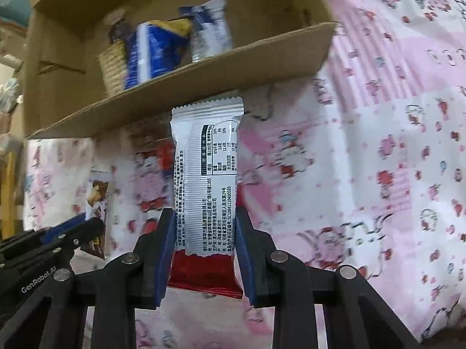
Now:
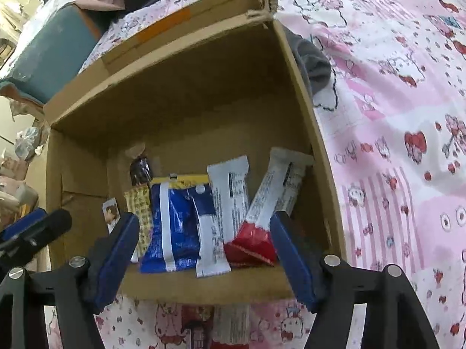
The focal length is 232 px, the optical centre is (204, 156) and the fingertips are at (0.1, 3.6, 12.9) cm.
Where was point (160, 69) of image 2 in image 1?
out of view
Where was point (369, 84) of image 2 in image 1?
out of view
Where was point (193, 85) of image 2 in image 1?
out of view
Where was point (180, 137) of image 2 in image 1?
out of view
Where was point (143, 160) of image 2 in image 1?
[122, 23]
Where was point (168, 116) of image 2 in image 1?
out of view
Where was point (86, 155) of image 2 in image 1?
[66, 33]
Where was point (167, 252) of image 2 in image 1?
[144, 78]
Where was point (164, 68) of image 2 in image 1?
out of view
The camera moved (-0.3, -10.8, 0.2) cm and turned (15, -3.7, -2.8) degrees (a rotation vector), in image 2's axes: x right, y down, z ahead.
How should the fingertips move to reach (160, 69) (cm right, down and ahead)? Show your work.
In image 1: out of view, so can't triangulate
Depth by eye ≈ 18.8 cm
Right of the camera ≈ -3.8 cm
Down from the camera ≈ -7.5 cm
From the fingertips = (right, down, depth) - fingertips = (-3.8, -7.5, 18.8) - (0.1, 3.6, 12.9) = (-3.9, -11.1, 5.9) cm
Between the fingers? no
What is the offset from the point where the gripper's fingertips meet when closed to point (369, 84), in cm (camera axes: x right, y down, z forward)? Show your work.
In image 1: out of view, so can't triangulate
Depth by eye ≈ 20.5 cm
Right of the camera ≈ 18.8 cm
Down from the camera ≈ -8.2 cm
From the fingertips = (right, down, depth) - fingertips = (18.8, -8.2, 20.5) - (0.1, 3.6, 12.9) = (18.7, -11.8, 7.6) cm
Between the fingers? no
